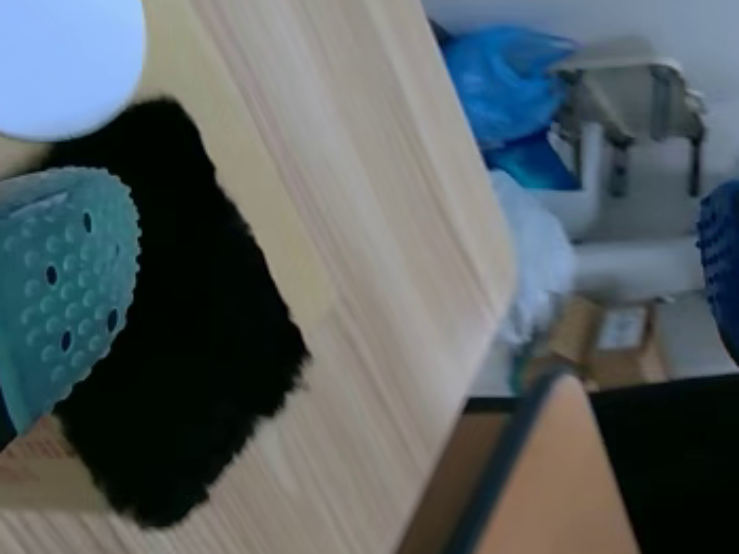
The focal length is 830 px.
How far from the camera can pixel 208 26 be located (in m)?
0.407

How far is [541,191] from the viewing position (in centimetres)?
231.9

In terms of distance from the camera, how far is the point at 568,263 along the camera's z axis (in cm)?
236.4

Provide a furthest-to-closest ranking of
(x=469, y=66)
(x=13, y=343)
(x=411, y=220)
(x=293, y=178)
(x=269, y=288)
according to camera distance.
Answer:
(x=469, y=66)
(x=411, y=220)
(x=293, y=178)
(x=269, y=288)
(x=13, y=343)

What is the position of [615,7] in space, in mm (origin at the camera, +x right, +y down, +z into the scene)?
(579, -639, 1856)

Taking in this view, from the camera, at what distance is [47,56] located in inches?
8.32

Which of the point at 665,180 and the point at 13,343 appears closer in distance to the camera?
the point at 13,343

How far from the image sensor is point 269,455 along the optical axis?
1.372 ft

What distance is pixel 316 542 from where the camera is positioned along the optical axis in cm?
43.9

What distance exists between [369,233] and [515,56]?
1555 mm

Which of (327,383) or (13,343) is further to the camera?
(327,383)

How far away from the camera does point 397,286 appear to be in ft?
1.715

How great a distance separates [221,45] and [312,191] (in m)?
0.093

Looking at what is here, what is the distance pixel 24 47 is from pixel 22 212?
123mm

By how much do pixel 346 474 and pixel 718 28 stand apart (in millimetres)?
1848

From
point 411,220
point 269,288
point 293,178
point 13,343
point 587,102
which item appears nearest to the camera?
point 13,343

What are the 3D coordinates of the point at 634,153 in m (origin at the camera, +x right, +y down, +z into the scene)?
(0.818, -0.380, 2.465)

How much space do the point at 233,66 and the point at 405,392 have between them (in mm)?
220

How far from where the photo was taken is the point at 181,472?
0.754 feet

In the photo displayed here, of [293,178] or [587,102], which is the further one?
[587,102]

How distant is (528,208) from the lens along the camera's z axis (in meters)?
2.268

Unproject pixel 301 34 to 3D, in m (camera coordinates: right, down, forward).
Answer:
(-0.038, -0.137, 0.467)

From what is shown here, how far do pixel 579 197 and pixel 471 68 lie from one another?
62.2 centimetres
